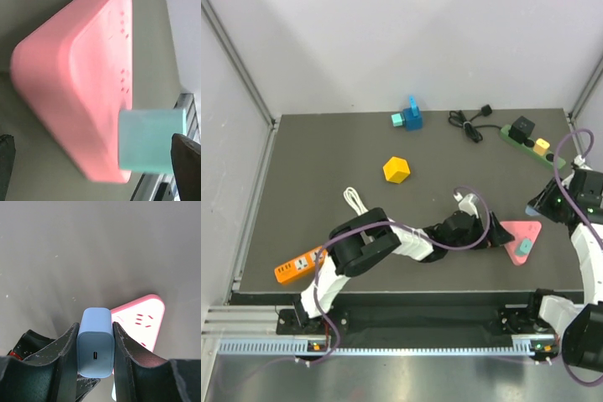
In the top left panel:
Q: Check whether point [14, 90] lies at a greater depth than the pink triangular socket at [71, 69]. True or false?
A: true
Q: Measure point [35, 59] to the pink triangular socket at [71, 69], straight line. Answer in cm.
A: about 1.8cm
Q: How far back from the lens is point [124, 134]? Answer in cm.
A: about 18.6cm
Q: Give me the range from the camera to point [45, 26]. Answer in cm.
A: about 14.9cm
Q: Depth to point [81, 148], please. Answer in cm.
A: about 17.7cm
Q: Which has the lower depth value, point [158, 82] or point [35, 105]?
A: point [35, 105]
